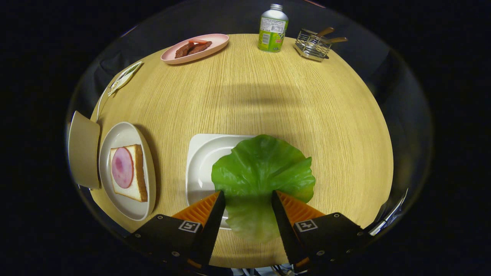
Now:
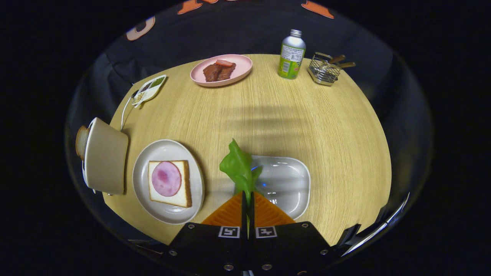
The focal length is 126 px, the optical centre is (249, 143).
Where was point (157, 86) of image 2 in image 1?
[131, 73]
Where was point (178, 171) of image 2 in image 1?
[130, 158]
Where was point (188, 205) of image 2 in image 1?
[142, 199]
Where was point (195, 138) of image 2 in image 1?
[152, 118]
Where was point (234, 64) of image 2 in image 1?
[209, 42]
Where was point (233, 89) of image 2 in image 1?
[202, 64]
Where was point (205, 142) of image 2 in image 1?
[160, 122]
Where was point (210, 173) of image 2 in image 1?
[163, 160]
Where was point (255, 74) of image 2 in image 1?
[231, 49]
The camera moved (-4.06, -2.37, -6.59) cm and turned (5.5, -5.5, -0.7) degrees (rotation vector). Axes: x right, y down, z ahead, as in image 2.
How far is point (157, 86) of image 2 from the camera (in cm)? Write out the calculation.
Match in image 1: (131, 73)
Lens distortion: too large to triangulate
Estimated depth ≈ 34.5 cm
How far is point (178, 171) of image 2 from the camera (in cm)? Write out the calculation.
Match in image 1: (130, 158)
Lens distortion: too large to triangulate
Estimated depth ≈ 20.8 cm
